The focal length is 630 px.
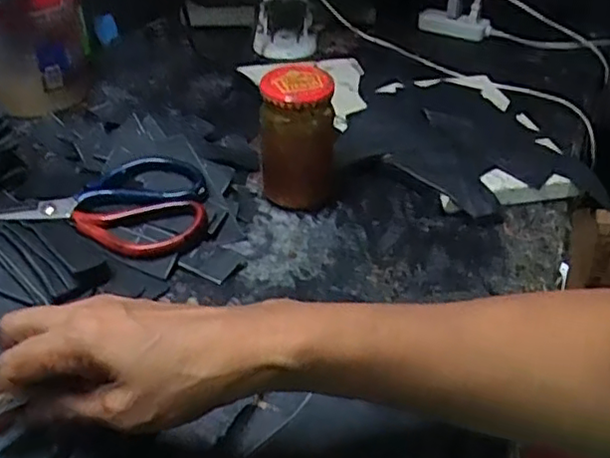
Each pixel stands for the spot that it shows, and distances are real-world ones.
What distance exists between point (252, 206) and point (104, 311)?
27.4cm

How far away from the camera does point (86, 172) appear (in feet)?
1.817

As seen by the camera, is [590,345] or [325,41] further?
[325,41]

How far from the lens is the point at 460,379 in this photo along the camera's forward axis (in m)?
0.297

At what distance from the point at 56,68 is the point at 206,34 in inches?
9.42

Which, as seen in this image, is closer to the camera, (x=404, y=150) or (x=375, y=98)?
(x=404, y=150)

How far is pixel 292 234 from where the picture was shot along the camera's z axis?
52.1 cm

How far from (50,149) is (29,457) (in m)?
0.374

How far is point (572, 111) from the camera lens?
68.2 centimetres

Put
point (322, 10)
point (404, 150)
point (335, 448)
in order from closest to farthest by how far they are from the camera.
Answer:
point (335, 448), point (404, 150), point (322, 10)

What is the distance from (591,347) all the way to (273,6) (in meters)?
0.634

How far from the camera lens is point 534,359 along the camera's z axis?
0.296m

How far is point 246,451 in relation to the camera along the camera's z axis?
36.4cm

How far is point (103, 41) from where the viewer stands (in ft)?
2.754

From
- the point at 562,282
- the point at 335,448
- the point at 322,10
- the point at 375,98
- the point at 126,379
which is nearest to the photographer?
the point at 126,379

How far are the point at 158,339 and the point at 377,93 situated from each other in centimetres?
45.6

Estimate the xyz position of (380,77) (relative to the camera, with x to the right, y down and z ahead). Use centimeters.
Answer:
(8.4, -16.9, 70.2)

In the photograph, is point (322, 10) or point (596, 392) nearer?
point (596, 392)

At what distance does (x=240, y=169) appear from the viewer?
0.586 metres

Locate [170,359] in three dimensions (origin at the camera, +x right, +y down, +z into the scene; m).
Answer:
(-0.059, 0.057, 0.277)

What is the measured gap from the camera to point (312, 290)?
468mm

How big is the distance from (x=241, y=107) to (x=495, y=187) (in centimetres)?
28.5

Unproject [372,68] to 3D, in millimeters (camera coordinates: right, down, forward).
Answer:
(78, -186, 729)
